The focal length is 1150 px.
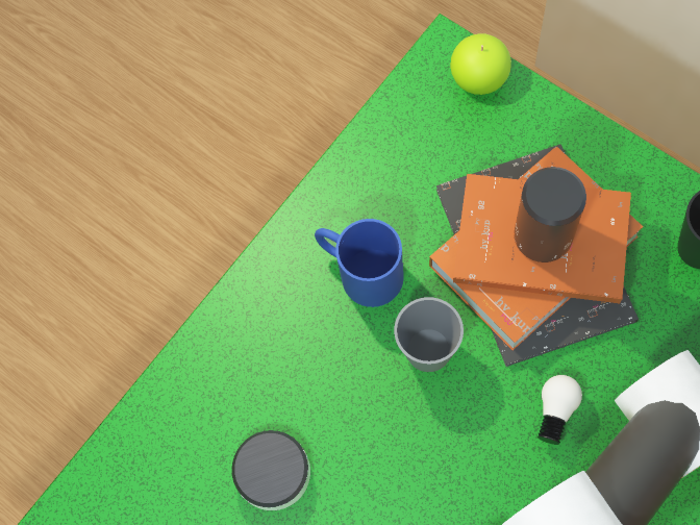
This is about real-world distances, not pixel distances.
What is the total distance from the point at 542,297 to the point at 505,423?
14.8cm

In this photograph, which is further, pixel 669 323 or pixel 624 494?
pixel 669 323

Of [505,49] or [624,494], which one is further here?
[505,49]

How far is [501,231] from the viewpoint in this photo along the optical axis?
4.271ft

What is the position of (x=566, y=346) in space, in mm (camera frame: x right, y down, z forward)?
(248, 96, 1319)

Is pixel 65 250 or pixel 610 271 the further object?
pixel 65 250

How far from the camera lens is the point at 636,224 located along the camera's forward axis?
1313 millimetres

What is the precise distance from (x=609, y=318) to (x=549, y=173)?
219 mm

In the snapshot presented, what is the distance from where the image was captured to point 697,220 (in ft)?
4.36

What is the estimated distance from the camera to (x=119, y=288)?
6.735 feet

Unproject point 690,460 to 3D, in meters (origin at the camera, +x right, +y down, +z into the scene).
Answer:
(0.311, 0.182, 1.053)

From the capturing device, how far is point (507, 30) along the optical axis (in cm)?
217.4

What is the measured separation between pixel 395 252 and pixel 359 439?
21.8 centimetres

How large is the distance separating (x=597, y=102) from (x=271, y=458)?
1.12 m

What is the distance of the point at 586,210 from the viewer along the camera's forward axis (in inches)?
51.32

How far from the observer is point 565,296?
4.228 ft

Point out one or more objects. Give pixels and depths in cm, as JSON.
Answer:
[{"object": "can", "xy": [271, 470], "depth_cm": 125.8}, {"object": "mug", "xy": [367, 259], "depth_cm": 136.4}, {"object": "book", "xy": [515, 271], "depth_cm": 128.5}]

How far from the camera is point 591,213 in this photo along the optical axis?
1.30 meters
